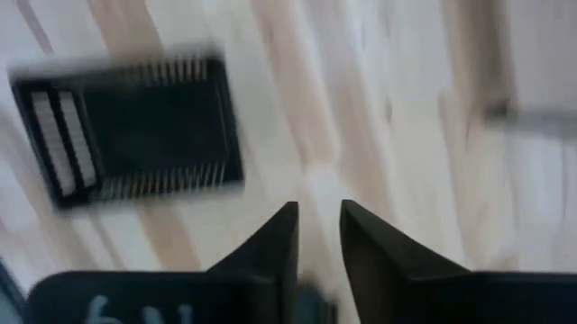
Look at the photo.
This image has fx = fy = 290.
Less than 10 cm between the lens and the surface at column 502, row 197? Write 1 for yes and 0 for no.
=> 0
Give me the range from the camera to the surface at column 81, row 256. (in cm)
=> 31.2
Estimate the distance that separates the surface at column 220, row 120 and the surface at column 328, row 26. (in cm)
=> 13.9
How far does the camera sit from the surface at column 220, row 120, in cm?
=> 29.0
